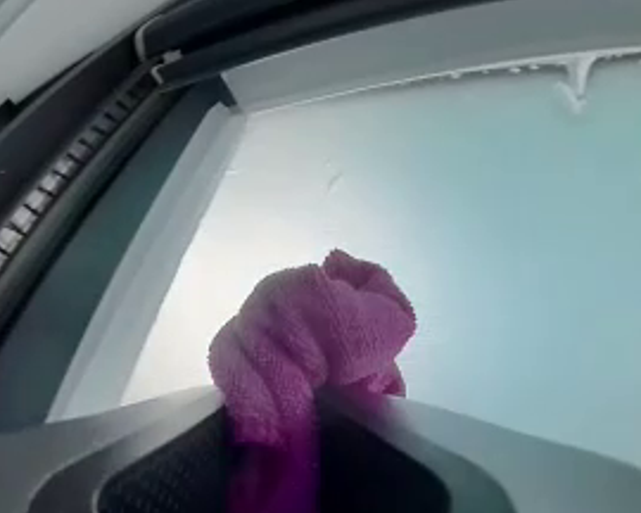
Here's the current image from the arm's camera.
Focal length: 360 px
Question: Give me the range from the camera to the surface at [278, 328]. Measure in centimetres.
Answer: Around 10.3 cm.

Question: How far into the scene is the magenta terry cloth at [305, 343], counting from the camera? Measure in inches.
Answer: 4.1 in.

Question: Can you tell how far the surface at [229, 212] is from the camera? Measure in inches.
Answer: The surface at [229, 212] sits about 9.5 in away.

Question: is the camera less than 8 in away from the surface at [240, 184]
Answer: no

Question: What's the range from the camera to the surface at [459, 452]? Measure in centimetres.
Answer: Somewhere near 6.9 cm.

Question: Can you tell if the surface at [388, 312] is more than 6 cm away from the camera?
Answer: yes

